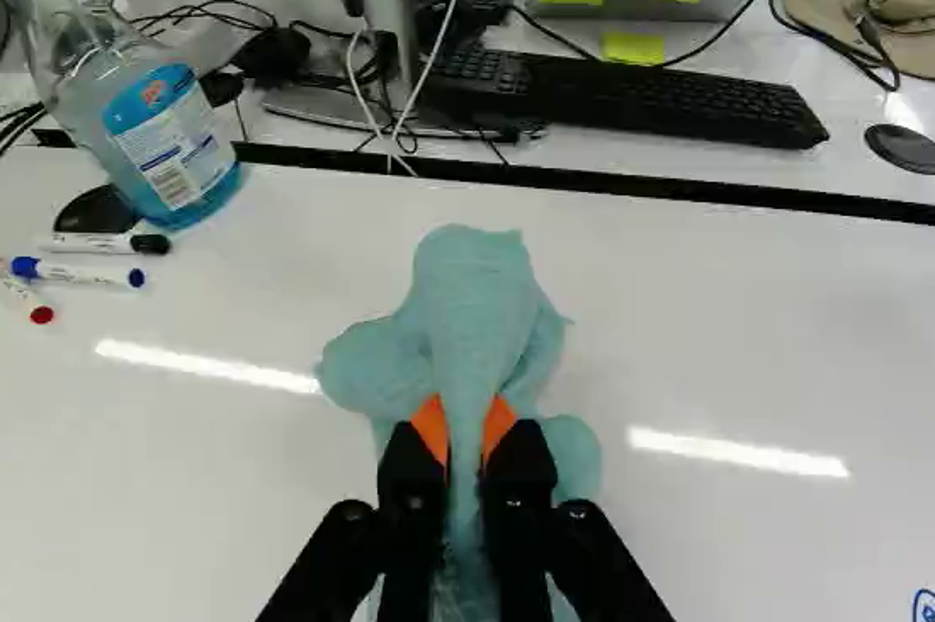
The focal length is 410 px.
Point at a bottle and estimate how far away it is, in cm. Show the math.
Location: (130, 102)
Edge pixels: (50, 113), (140, 32)
Apparent size = √((140 − 50)² + (113 − 32)²) = 121 px
True size ≈ 9.1 cm
Distance from the camera = focal length × true size ÷ apparent size = 410 × 9.1 ÷ 121 = 30.8 cm
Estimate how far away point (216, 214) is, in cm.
39.7
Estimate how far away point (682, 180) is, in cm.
41.6
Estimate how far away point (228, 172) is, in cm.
39.8
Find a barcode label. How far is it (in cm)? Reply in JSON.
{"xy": [170, 180], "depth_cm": 35.1}
